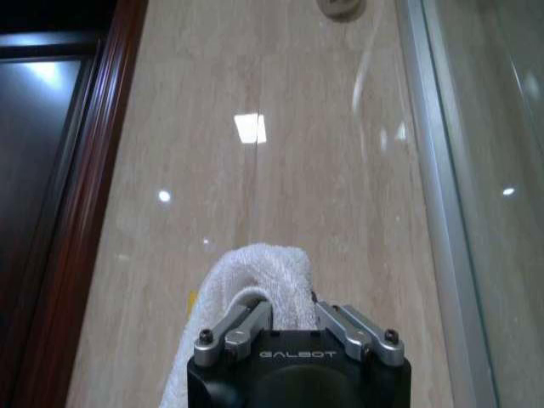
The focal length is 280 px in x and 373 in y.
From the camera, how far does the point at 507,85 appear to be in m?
0.40

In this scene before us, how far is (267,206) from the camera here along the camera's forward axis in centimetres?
42.4

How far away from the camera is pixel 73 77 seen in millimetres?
662

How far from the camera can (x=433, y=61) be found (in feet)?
1.49

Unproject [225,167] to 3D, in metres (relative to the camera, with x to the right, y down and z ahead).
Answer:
(-0.083, -0.050, 0.450)

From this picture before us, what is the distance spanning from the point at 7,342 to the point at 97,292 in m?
0.24

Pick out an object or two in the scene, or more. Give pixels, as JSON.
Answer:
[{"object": "towel", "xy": [259, 272]}]

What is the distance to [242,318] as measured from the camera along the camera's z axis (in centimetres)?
14.5

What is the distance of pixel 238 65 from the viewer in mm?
510

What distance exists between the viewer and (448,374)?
0.34 metres

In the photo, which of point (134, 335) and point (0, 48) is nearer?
point (134, 335)

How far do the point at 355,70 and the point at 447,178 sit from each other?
0.663 feet

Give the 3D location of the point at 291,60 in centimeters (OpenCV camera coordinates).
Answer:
(2.6, -20.1, 50.2)

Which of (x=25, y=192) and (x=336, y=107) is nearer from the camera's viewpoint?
(x=336, y=107)

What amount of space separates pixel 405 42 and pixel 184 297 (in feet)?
1.60

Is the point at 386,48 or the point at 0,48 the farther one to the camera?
the point at 0,48

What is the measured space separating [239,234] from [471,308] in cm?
30.9

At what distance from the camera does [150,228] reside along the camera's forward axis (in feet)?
1.42
